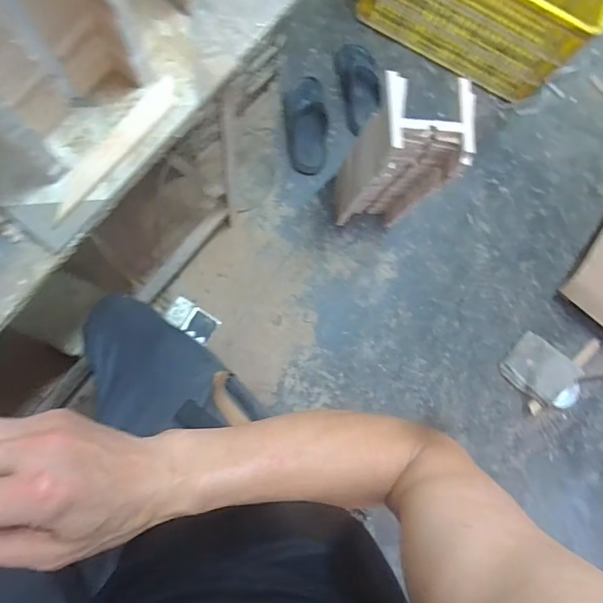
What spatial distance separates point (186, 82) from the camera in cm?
49.1

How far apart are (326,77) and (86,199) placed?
3.259 ft

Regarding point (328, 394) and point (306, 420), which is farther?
point (328, 394)

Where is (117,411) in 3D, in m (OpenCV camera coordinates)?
(-0.233, 0.139, 0.552)

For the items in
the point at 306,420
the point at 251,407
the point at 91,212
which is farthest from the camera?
the point at 251,407

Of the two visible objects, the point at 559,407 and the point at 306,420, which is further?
the point at 559,407

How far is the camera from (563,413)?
47.98 inches

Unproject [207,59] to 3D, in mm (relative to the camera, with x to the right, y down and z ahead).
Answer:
(-108, -278, 500)

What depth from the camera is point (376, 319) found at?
1.193 meters

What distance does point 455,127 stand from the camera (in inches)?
31.71

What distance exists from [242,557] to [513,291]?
1132 millimetres

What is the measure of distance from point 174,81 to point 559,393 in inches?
45.75

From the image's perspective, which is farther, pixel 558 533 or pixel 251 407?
pixel 558 533

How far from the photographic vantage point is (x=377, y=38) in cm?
128.7

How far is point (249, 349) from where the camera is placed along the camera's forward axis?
1.140 metres

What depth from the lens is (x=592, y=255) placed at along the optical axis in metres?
1.240

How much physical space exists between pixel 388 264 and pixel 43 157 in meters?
0.934

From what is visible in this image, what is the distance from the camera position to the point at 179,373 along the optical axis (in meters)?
0.564

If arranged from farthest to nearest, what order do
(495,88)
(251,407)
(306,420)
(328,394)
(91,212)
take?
(495,88), (328,394), (251,407), (91,212), (306,420)

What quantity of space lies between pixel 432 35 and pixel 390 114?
663 mm

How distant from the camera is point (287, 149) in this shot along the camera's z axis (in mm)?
1192

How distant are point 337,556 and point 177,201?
36.73 inches

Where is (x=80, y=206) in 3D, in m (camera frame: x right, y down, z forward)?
(-0.233, -0.100, 0.458)
